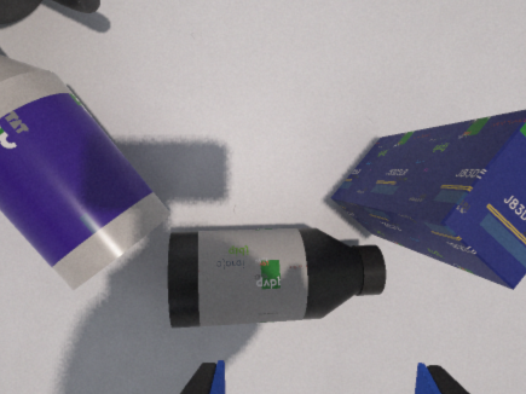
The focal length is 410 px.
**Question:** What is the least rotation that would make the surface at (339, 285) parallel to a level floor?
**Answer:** 30°.

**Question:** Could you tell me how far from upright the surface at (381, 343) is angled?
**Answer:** 90°.

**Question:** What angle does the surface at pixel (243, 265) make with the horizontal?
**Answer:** 26°.

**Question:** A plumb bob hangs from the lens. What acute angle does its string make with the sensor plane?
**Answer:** 82°.

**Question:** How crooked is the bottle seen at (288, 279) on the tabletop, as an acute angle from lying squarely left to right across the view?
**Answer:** 1°.

